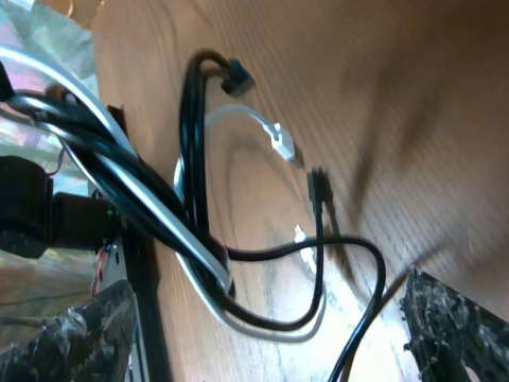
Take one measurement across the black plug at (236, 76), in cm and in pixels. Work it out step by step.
Real span: about 3.0 cm
Edges: (222, 89), (244, 70)
Span in pixels = sqrt((244 - 222)^2 + (89 - 70)^2) = 29 px
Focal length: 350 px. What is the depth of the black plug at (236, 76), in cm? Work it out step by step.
Depth = focal length * real span / span in pixels = 350 * 3.0 / 29 = 36.2 cm
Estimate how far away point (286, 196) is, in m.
0.270
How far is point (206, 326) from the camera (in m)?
0.301
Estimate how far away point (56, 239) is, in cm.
35.4
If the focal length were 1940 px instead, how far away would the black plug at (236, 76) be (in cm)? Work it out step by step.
Depth = focal length * real span / span in pixels = 1940 * 3.0 / 29 = 200.7 cm
